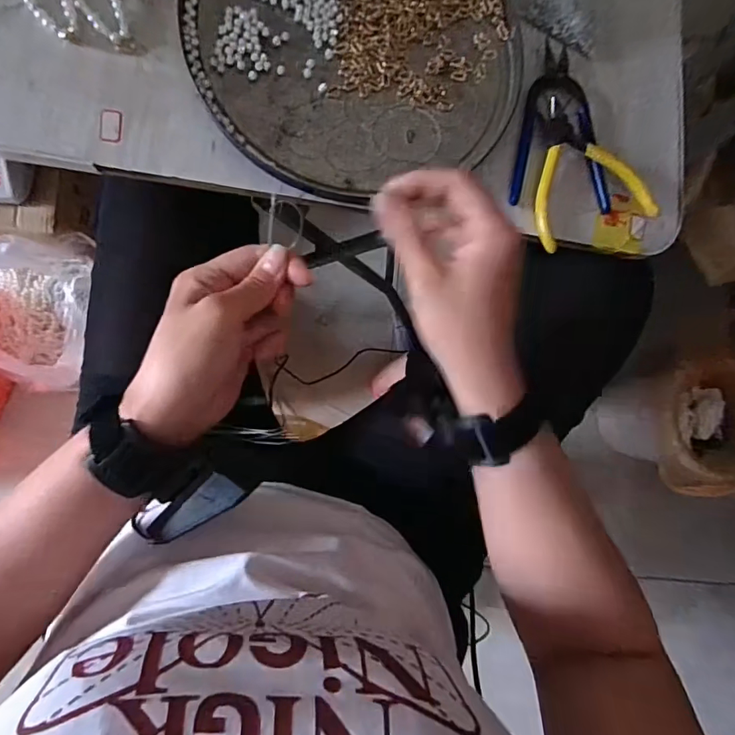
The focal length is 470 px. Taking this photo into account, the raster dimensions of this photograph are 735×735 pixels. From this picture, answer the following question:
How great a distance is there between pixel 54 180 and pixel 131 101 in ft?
1.329

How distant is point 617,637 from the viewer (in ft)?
0.970

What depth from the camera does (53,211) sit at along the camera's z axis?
24.82 inches

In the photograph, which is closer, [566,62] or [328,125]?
[328,125]

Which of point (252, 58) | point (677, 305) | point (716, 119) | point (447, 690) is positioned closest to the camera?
point (447, 690)

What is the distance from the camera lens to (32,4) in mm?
305

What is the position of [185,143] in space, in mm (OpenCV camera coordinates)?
(-133, -164, 328)

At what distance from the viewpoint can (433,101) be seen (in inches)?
14.91

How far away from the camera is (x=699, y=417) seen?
810 millimetres

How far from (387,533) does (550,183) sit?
30.9 cm

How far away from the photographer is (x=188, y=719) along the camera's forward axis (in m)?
0.151

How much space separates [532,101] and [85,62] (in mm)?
347

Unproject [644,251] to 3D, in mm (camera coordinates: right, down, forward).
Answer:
(237, -100, 422)

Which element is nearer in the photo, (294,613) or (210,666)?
(210,666)

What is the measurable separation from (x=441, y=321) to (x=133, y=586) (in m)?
0.246

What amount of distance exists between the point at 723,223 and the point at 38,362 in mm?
1060

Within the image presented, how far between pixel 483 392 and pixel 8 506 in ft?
0.881

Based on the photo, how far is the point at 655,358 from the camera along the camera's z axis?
907 millimetres

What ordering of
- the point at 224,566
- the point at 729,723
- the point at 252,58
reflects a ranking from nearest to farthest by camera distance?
the point at 224,566 → the point at 252,58 → the point at 729,723

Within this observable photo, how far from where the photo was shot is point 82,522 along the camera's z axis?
24.7 cm

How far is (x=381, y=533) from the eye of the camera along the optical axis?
35.8 cm

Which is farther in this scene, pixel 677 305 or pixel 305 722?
pixel 677 305

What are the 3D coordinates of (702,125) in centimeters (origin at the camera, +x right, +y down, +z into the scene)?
(43.3, -31.7, 64.0)
